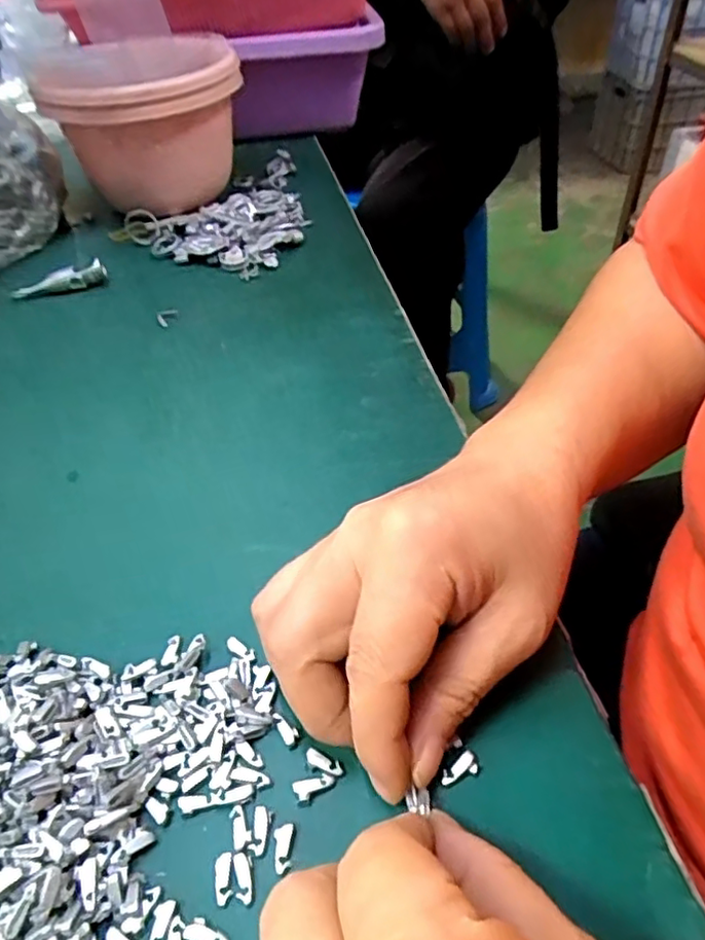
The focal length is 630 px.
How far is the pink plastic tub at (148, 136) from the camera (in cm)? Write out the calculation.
Opposite edges: (28, 83), (243, 83)
Actual size ≈ 17.0 cm
Size in the image = 243 − 28 = 215 px
Depth = focal length × actual size ÷ size in the image = 630 × 17.0 ÷ 215 = 49.8 cm
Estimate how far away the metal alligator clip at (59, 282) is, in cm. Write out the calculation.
Opposite edges: (12, 298), (106, 269)
Actual size ≈ 6.8 cm
Size in the image = √((106 − 12)² + (298 − 269)²) = 98 px
Depth = focal length × actual size ÷ size in the image = 630 × 6.8 ÷ 98 = 43.7 cm
